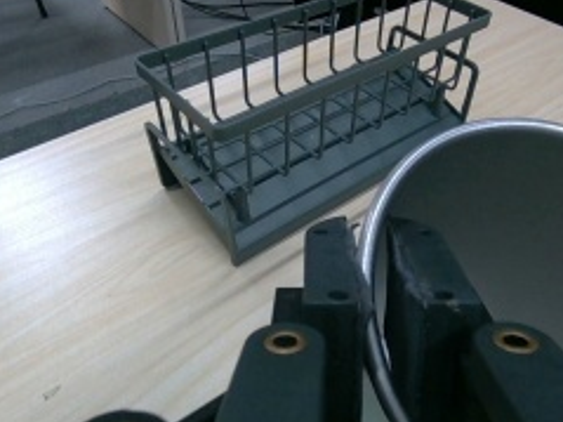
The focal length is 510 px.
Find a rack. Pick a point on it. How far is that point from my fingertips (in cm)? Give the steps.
Where the fingertips would meet: at (371, 258), depth ≈ 11.4 cm
Rack: at (340, 78), depth ≈ 29.2 cm
Forward = object depth − fingertip depth = 29.2 − 11.4 = 17.8 cm
Right of the fingertips ≈ -0.2 cm
Down from the fingertips ≈ -9.0 cm
Total distance = √(forward² + right² + down²) = √(17.8² + (-0.2)² + (-9.0)²) = 19.9 cm
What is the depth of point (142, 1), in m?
1.702
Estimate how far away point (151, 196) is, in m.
0.364
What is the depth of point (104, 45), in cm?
178.6
